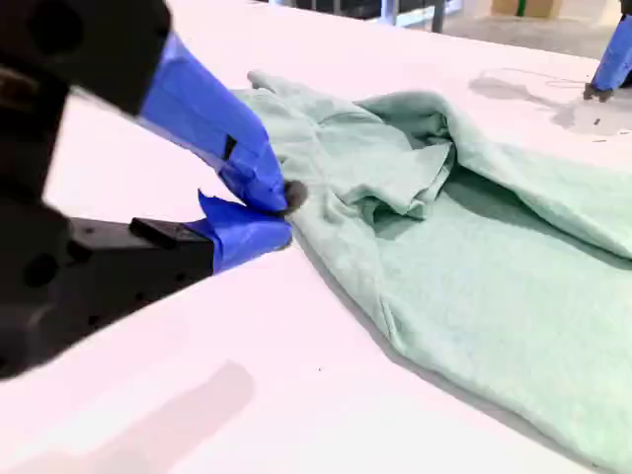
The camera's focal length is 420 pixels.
Query: Is the surface at (72, 403) located more distant from the camera compared to the surface at (524, 324)?
Result: No.
Query: distance camera the surface at (122, 369)
Use centimetres. Reply in plain English.
Result: Roughly 13.6 cm.
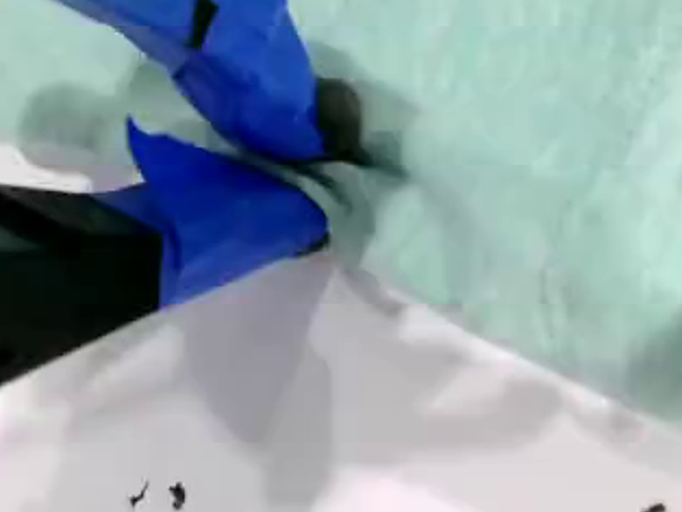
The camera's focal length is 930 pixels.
Query: Is the surface at (554, 437) located more distant from the camera compared to the surface at (40, 445)?
Result: No.
Query: distance camera the surface at (409, 235)
Use centimetres. Reply in plain English.
Result: Roughly 12.2 cm.
